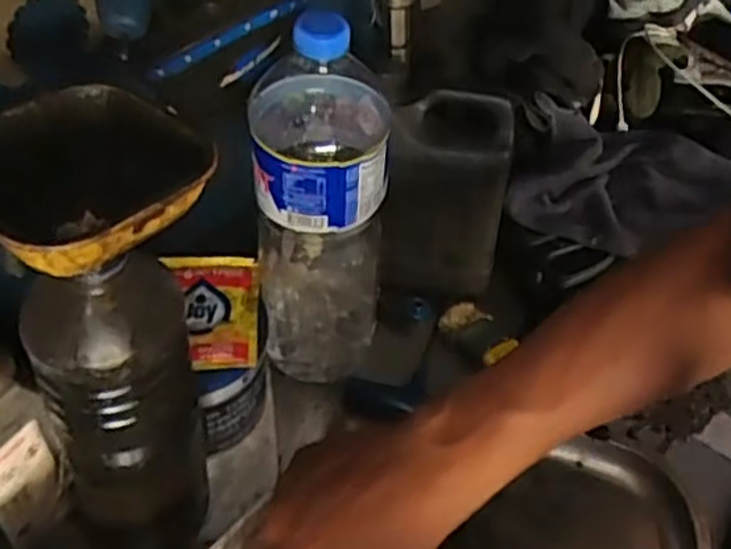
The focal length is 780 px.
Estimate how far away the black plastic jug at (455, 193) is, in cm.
65.4
